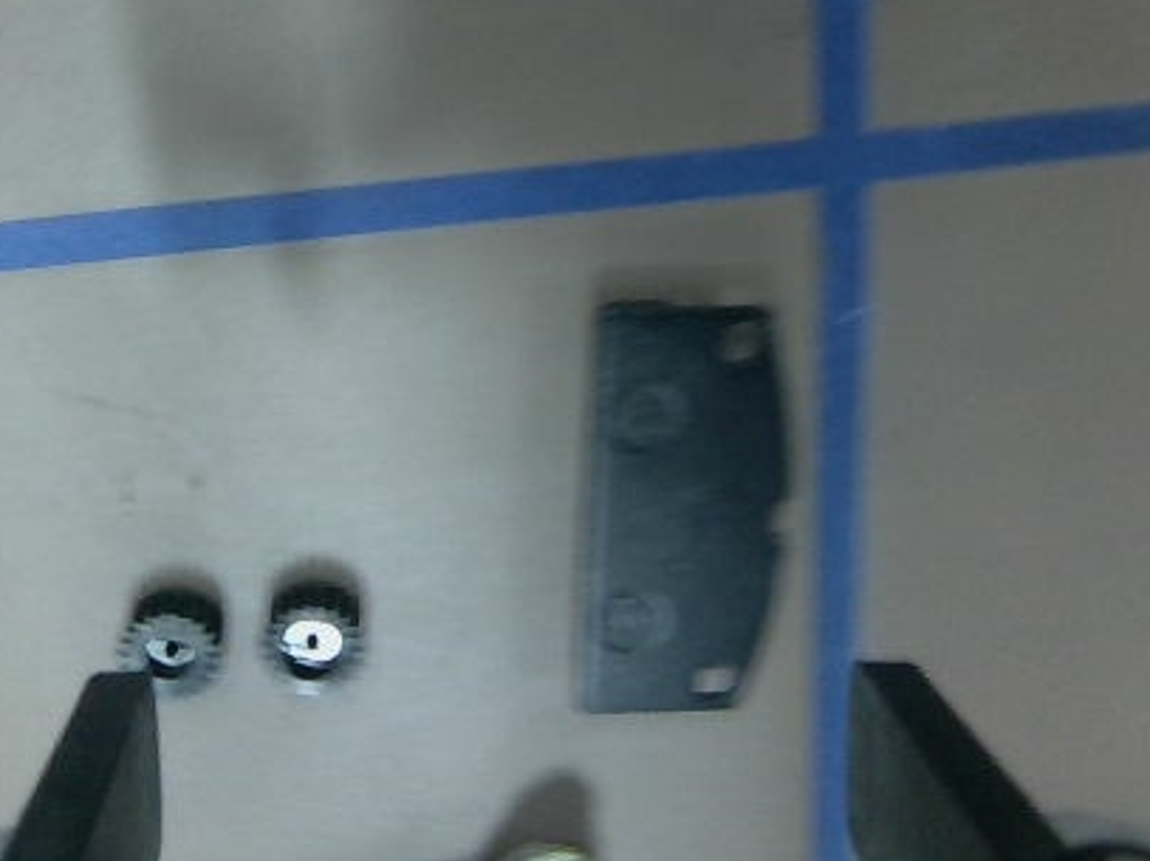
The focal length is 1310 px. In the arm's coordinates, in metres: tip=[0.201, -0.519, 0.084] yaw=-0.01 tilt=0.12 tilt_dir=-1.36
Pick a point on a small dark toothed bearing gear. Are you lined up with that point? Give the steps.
Small dark toothed bearing gear: pixel (315, 622)
Where the gripper would land: (444, 399)
Error right in the picture ≈ -0.028 m
Error up in the picture ≈ -0.046 m
Picture right, in the arm's axes = (cos(yaw), sin(yaw)) = (cos(-0.01), sin(-0.01)) = (1.000, -0.010)
Picture up, in the arm's axes = (-sin(yaw), cos(yaw)) = (0.010, 1.000)
Move = error right × picture right + error up × picture up = -0.028 × (1.000, -0.010) + (-0.046) × (0.010, 1.000) = (-0.028, -0.046) m
New position = tip + move = (0.201, -0.519) + (-0.028, -0.046) = (0.173, -0.565) m
Distance to move = √((-0.028)² + (-0.046)²) = 0.054 m
Lined up (within 0.02 m)? 0.054 ≥ 0.02, so no
